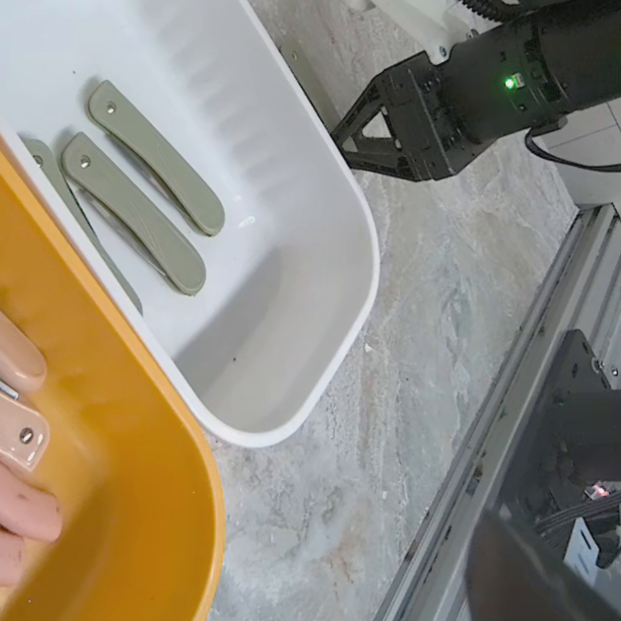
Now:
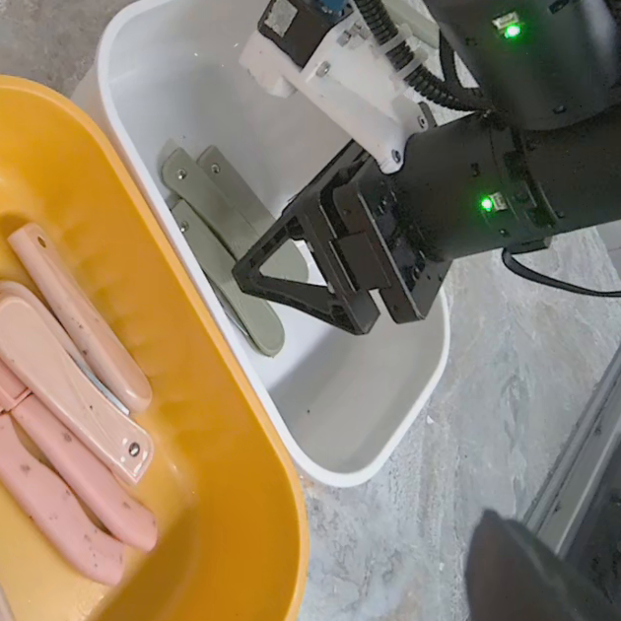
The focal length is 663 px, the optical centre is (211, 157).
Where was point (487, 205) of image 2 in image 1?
moved
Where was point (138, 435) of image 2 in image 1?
[30, 419]
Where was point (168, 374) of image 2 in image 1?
[61, 346]
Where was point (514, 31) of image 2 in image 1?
moved
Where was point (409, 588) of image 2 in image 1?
[351, 523]
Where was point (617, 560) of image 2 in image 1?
[561, 459]
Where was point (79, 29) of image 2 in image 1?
out of view
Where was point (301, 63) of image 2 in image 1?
moved
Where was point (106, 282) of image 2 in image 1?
out of view
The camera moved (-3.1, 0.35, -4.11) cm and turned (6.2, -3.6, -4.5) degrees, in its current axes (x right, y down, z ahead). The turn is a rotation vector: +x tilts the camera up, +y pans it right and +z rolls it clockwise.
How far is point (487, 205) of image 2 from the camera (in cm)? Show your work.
Match in image 1: it moved, so can't triangulate
Depth by eye: about 25.3 cm
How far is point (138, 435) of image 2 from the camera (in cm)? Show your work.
Match in image 1: (30, 419)
Lens distortion: small, but non-square pixels can throw off triangulation
Depth by eye: about 29.5 cm
